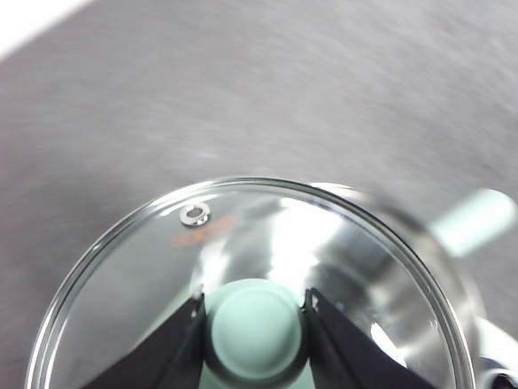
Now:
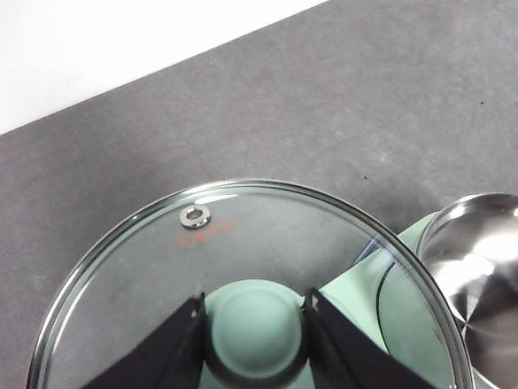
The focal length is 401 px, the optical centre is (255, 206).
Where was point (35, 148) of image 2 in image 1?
out of view
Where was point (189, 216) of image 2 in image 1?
moved
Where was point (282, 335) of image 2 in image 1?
moved
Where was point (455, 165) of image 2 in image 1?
[291, 142]
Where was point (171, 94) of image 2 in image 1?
out of view
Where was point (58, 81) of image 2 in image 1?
out of view
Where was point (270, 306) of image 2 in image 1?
moved
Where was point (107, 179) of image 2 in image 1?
out of view
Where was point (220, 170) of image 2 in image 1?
[11, 222]
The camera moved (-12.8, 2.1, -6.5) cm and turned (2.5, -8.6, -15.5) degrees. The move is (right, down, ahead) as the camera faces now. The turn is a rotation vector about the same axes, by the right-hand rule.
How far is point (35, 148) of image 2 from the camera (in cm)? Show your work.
Same point in image 1: out of view, so can't triangulate
Depth ≈ 47.5 cm
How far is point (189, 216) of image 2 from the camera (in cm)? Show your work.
Same point in image 1: it moved, so can't triangulate
Depth ≈ 17.8 cm
